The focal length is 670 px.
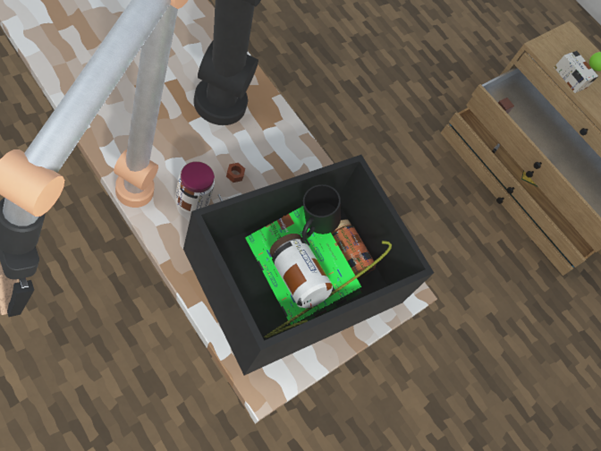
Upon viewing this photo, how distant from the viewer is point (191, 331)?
217.9cm

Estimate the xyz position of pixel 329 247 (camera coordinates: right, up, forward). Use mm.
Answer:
(60, -45, 1382)

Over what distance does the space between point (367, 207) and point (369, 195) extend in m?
0.04

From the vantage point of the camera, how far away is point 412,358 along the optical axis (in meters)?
2.33

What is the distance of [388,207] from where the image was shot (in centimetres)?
140.3

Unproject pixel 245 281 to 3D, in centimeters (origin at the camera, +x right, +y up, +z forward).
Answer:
(-11.7, -11.9, 142.6)

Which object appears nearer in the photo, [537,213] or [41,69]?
[41,69]

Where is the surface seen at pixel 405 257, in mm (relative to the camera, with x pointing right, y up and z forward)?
(220, -67, 1404)

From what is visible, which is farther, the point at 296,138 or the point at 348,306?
the point at 296,138

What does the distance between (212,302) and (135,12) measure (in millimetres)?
623

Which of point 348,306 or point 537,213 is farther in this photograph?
point 537,213

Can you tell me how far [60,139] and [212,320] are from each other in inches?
23.74

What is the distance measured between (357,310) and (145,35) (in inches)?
25.57

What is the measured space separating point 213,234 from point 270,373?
0.31 meters

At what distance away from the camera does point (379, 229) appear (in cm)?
145.8

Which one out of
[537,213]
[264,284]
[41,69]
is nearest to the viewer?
[264,284]

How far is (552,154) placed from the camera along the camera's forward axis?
8.484ft

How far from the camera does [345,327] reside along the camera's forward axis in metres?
1.42

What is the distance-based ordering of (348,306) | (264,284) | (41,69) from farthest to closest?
1. (41,69)
2. (264,284)
3. (348,306)

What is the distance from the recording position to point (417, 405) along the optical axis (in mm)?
2256

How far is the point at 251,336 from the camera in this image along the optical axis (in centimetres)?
120.8

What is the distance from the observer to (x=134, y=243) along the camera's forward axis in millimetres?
2270

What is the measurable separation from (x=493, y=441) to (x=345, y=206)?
46.57 inches
